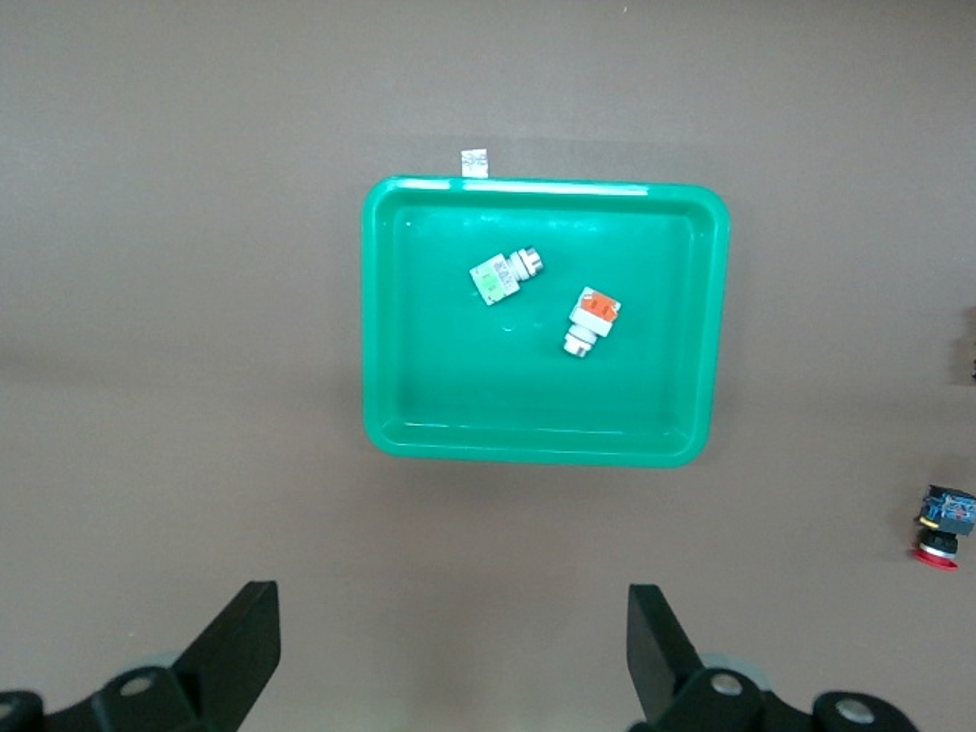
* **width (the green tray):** 32.9 cm.
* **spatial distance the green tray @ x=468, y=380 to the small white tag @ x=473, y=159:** 21.0 cm.
